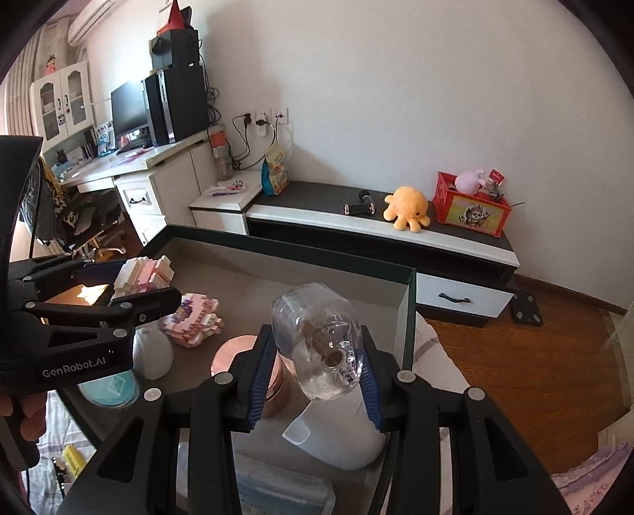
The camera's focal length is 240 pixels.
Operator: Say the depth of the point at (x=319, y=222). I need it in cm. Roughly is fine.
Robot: 92 centimetres
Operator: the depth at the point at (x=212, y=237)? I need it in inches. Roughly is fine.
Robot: 10 inches
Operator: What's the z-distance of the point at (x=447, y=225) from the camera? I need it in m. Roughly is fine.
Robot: 0.91 metres
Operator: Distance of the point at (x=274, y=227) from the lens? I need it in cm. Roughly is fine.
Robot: 102 centimetres
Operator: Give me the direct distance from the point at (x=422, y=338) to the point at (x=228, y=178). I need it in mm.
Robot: 1212 millimetres
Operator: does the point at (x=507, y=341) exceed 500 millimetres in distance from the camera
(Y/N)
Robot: Y
